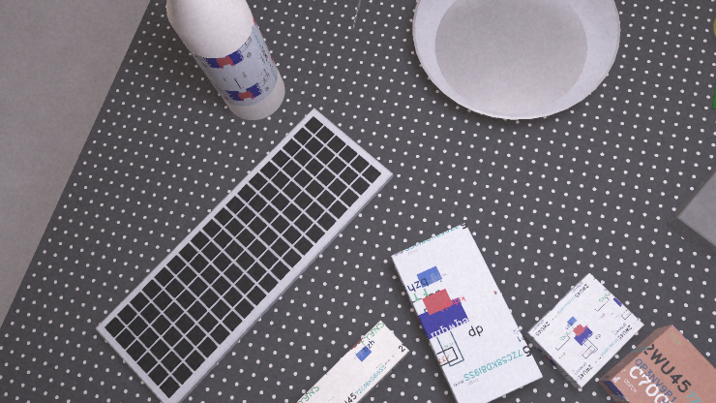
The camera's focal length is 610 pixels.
(1) Pick the nearer of the pan at x=516, y=35 and the box at x=583, y=330.
Solution: Going with the box.
(2) Out of the surface at x=697, y=374 and the surface at x=158, y=347, which one is the farther away?
Solution: The surface at x=158, y=347, it's more distant.
(3) I want to know how far the surface at x=564, y=229 is from the camera.
Solution: The surface at x=564, y=229 sits about 27.0 inches away.
